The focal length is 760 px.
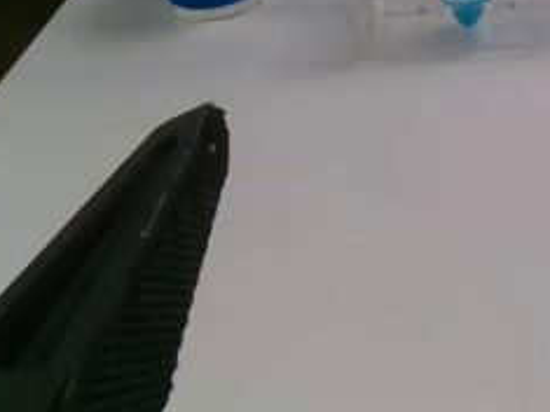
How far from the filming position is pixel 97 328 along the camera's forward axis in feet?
0.284

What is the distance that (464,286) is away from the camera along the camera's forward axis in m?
0.288

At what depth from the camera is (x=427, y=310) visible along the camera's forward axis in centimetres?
28.4

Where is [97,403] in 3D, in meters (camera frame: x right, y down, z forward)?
(-0.018, 0.020, 0.086)

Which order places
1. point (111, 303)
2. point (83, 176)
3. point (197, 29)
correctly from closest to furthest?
1. point (111, 303)
2. point (83, 176)
3. point (197, 29)

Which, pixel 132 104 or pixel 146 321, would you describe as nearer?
pixel 146 321

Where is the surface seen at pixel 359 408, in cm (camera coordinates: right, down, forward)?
(2.9, 6.9, 26.2)

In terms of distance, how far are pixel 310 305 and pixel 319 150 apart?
93 millimetres

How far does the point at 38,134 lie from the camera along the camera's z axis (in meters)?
0.421

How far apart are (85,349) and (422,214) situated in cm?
25.1

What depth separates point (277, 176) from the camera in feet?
1.178

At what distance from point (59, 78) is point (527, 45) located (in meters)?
0.264

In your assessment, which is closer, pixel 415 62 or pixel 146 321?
pixel 146 321

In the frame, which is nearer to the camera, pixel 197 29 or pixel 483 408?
pixel 483 408

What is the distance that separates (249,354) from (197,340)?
0.022m

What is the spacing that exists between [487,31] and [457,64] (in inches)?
1.01

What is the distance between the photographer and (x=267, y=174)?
0.362m

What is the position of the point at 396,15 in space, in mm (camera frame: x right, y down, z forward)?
(67, -106, 414)

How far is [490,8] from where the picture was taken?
387 mm

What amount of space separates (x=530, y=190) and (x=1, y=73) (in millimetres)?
1908

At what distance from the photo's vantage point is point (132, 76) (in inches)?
17.56

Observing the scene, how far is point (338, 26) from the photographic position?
17.53 inches

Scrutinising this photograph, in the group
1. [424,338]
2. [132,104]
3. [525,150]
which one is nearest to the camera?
[424,338]
